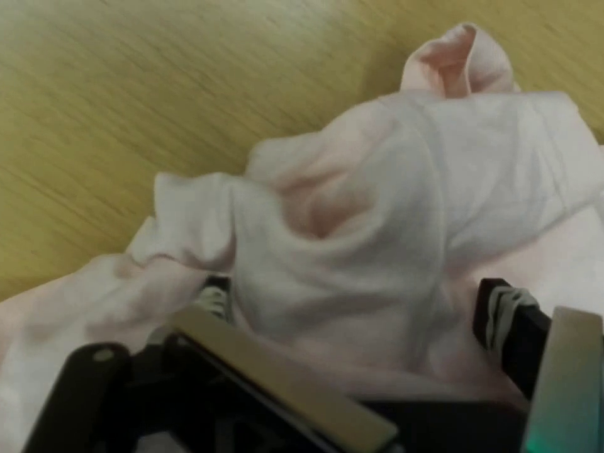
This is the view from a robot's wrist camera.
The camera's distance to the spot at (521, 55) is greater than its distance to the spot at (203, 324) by 8.6 centimeters.
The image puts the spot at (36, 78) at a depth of 16.2 centimeters.
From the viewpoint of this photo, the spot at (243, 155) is 17.5 centimeters away.
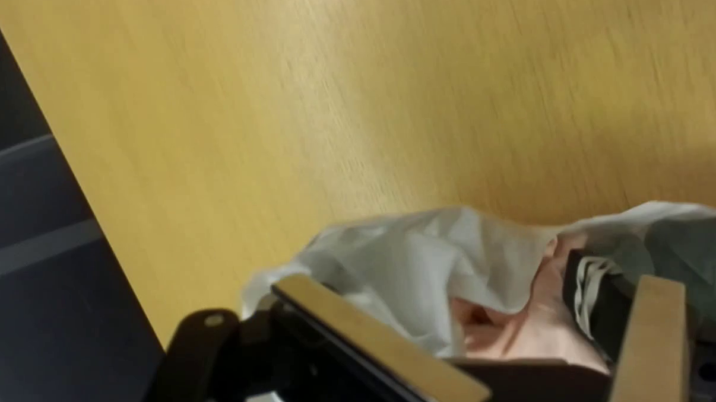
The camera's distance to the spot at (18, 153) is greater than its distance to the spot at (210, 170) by 13.7 centimeters.
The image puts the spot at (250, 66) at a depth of 37.6 centimeters.
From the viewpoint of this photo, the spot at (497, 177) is 29.7 centimeters away.
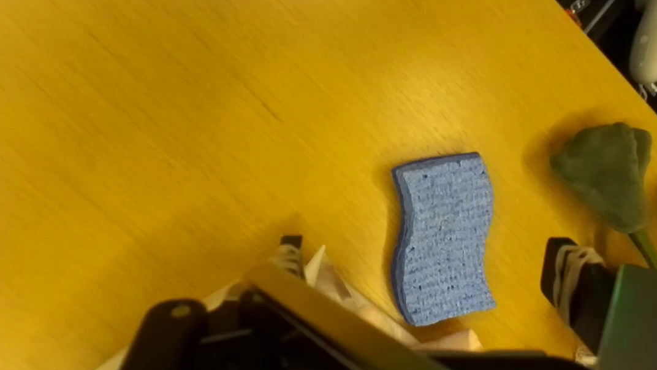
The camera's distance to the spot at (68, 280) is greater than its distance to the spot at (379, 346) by 19.7 centimeters.
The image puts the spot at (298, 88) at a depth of 29.6 centimeters.
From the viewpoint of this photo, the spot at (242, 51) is 28.9 centimeters away.
